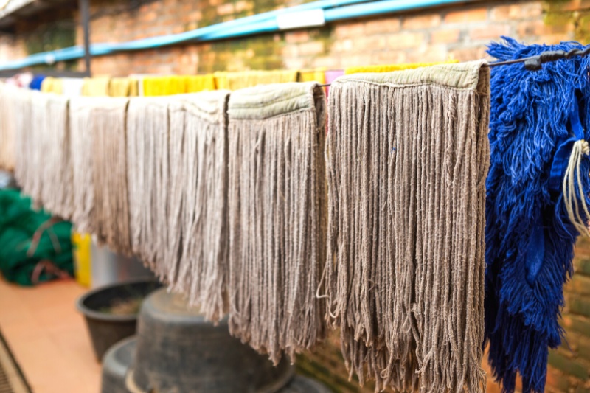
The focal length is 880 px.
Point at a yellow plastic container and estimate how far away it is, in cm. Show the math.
Position in the image: (82, 258)
Endpoints: (80, 234), (85, 286)
Size in the image = sqrt((85 - 80)^2 + (286 - 234)^2) = 52 px
Real size: about 22.6 cm
Distance = focal length * real size / size in the image = 880 * 22.6 / 52 = 382.5 cm
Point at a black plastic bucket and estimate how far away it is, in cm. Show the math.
Position in the image: (110, 321)
Endpoints: (92, 346), (141, 280)
Size in the image = sqrt((141 - 92)^2 + (346 - 280)^2) = 82 px
Real size: about 27.4 cm
Distance = focal length * real size / size in the image = 880 * 27.4 / 82 = 294.0 cm
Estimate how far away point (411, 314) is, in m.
1.459
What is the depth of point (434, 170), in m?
1.415
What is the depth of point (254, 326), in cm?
163.4
